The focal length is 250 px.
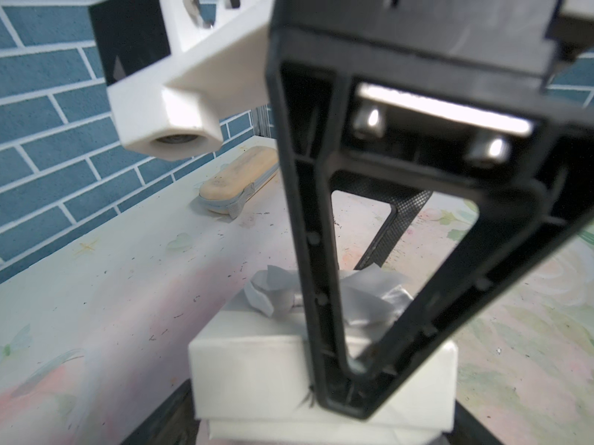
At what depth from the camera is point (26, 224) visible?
0.364m

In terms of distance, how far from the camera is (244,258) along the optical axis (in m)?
0.332

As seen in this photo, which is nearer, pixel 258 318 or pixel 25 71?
pixel 258 318

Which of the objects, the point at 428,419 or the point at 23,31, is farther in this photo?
the point at 23,31

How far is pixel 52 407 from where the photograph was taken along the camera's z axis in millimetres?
211

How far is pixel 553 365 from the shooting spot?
21.0 centimetres

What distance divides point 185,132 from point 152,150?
0.062 ft

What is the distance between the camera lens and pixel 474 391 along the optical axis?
198mm

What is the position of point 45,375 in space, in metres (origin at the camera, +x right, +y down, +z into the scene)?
(-0.231, 0.132, 0.232)

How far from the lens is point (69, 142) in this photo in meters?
0.389

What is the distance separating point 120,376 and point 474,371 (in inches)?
12.64

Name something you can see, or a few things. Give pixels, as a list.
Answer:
- white jewelry box (255,370)

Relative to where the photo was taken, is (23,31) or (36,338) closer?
(36,338)

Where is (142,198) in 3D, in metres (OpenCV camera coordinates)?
(-0.293, -0.041, 0.495)

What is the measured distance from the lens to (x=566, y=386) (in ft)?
0.646

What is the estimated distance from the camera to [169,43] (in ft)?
0.254

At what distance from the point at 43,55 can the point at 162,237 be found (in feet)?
0.852

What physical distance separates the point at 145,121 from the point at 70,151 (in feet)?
1.394
